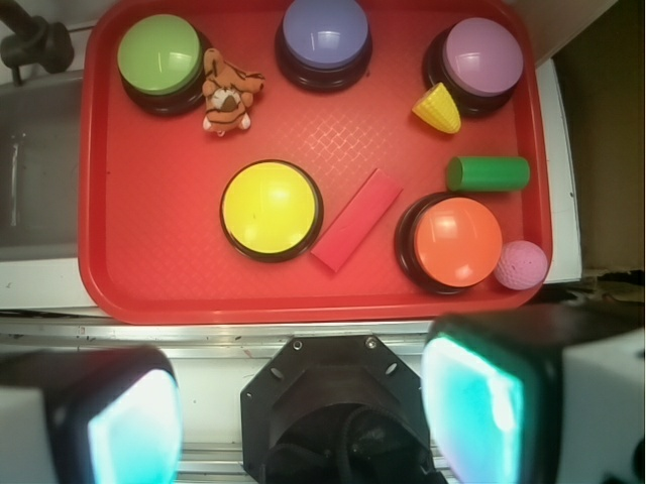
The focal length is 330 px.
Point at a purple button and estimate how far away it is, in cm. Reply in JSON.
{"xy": [482, 54], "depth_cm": 26.3}
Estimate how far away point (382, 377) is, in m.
0.261
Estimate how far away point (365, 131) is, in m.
0.297
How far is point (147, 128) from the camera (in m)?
0.294
